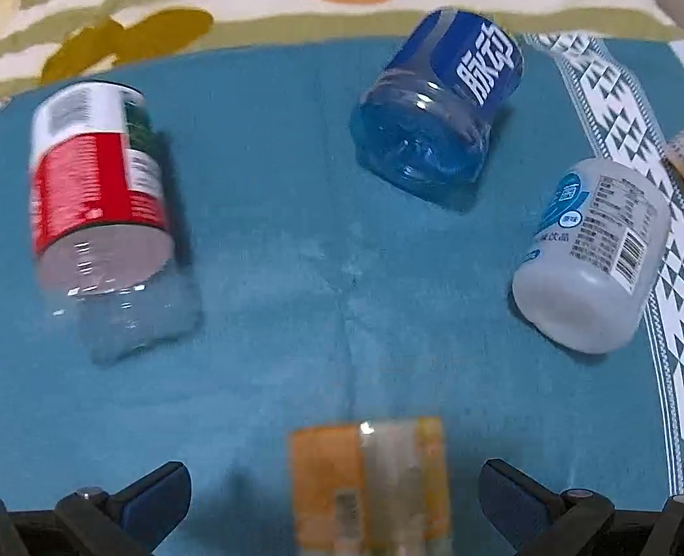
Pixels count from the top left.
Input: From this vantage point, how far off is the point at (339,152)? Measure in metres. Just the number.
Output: 0.250
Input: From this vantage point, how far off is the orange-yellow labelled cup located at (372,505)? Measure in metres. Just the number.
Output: 0.138
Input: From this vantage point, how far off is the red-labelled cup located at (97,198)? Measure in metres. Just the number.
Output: 0.172
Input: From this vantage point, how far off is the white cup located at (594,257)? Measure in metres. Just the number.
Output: 0.172
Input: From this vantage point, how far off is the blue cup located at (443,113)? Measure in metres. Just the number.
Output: 0.194
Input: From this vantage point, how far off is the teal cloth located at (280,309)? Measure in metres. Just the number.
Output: 0.220
